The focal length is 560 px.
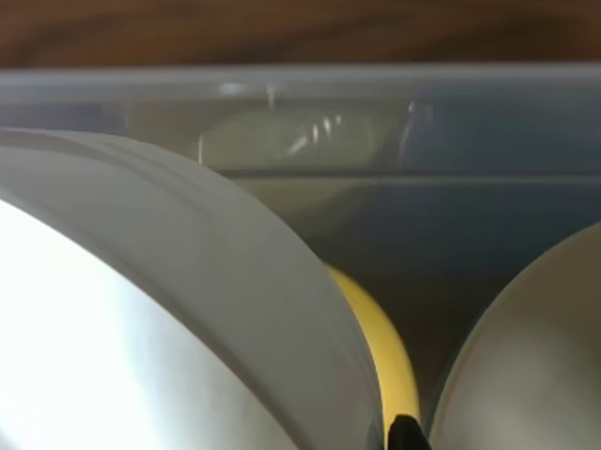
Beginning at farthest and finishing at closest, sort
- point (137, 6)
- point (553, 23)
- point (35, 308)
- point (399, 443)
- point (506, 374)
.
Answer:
point (137, 6)
point (553, 23)
point (506, 374)
point (35, 308)
point (399, 443)

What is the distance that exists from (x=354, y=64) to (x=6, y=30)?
0.187m

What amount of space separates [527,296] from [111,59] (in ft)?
0.813

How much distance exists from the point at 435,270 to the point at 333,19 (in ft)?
0.478

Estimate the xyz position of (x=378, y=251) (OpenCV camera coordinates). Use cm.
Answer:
(3.5, 1.2, 24.7)

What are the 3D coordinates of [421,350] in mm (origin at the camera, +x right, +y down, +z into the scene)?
(52, 54, 234)

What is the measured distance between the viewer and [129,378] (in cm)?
11.6

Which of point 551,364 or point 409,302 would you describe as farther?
point 409,302

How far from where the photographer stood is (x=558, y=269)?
15.5 centimetres

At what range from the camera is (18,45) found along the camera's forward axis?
321mm

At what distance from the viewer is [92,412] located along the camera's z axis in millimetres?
118

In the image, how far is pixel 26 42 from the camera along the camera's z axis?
0.321m

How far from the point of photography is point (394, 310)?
0.242 metres

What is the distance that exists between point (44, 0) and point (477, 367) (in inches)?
11.90

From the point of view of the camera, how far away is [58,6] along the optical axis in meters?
0.326

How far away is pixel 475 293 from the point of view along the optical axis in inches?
9.36

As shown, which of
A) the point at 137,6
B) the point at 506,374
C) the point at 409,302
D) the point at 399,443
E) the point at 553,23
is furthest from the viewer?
the point at 137,6

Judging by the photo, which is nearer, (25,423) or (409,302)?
(25,423)

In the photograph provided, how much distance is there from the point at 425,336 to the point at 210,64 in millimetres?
176

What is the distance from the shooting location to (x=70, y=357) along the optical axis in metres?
0.115

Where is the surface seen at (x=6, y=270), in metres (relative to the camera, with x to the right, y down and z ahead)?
(-0.053, 0.009, 0.109)

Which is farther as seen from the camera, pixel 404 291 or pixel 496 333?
pixel 404 291

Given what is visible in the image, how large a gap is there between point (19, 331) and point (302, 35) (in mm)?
228
